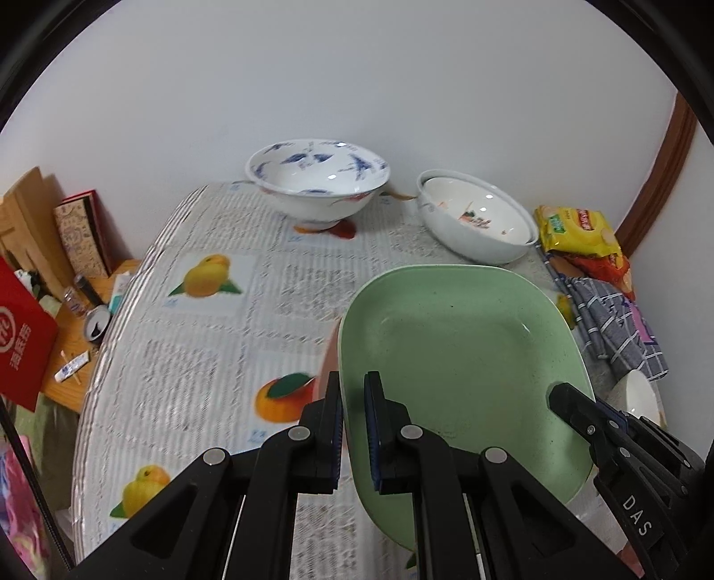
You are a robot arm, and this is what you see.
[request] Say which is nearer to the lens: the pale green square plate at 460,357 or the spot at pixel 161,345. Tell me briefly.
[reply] The closer one is the pale green square plate at 460,357.
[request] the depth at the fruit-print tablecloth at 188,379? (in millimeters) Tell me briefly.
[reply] It's roughly 205 millimeters from the lens.
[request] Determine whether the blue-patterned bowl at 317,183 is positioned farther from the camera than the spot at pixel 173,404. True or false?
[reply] True
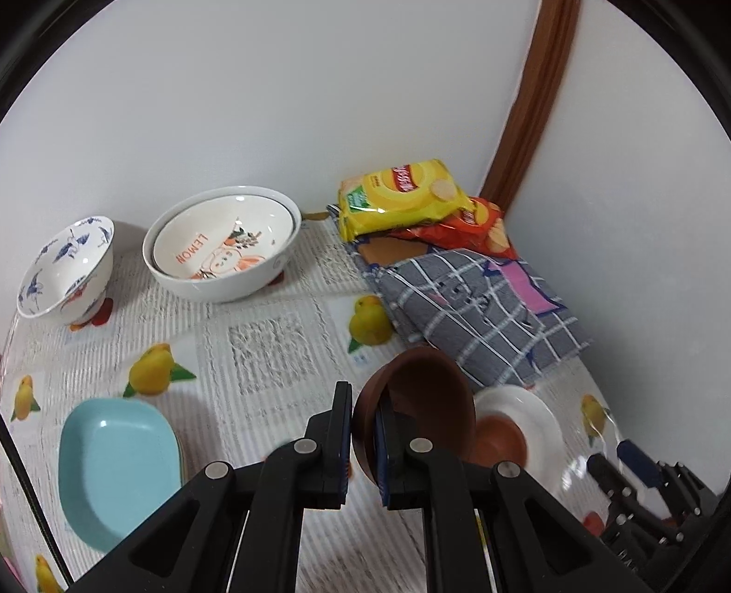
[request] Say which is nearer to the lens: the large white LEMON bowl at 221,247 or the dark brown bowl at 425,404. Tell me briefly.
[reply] The closer one is the dark brown bowl.
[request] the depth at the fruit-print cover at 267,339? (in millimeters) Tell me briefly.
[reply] It's roughly 276 millimeters from the lens.
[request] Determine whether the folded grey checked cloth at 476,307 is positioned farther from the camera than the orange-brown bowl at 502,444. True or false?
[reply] True
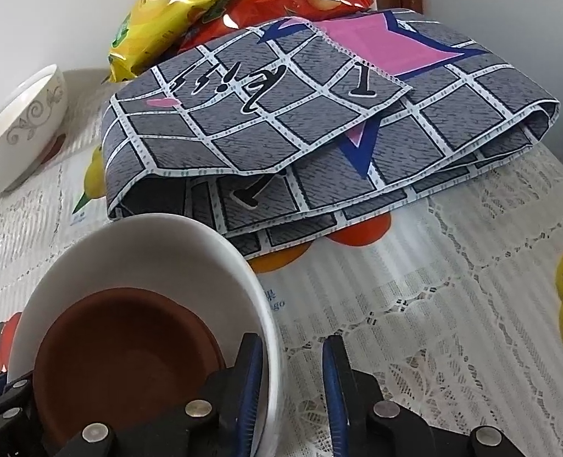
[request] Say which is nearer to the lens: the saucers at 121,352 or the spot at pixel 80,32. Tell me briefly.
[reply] The closer one is the saucers at 121,352.
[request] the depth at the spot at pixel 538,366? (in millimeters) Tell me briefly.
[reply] It's roughly 108 millimeters from the lens.
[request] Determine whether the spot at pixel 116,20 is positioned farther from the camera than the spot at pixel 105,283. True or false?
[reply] True
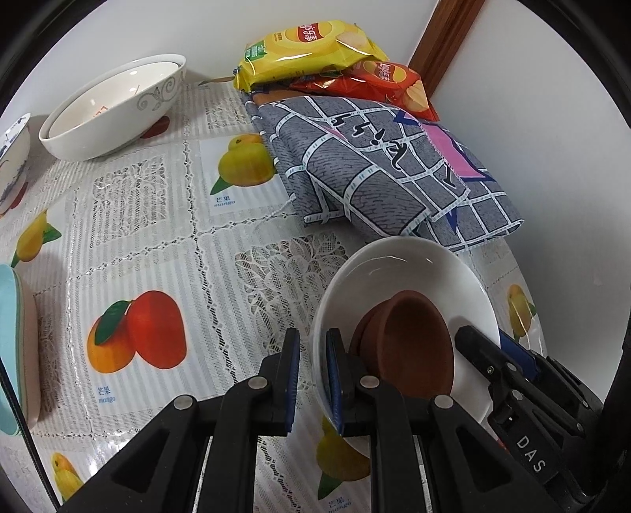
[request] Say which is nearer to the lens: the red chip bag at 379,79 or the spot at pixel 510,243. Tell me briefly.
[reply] The closer one is the red chip bag at 379,79.
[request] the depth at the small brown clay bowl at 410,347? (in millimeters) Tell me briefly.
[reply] It's roughly 123 millimeters from the lens.
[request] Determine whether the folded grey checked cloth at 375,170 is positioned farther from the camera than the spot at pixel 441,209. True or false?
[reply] False
